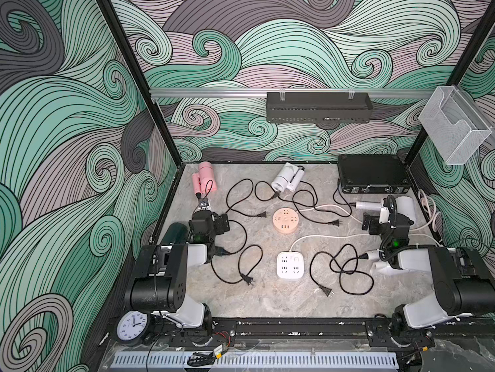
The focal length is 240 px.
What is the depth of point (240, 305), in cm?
80.4
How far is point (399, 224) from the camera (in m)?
0.72
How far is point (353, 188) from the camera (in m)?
1.06
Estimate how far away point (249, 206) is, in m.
1.07
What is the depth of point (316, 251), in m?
0.93
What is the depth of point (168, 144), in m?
1.15
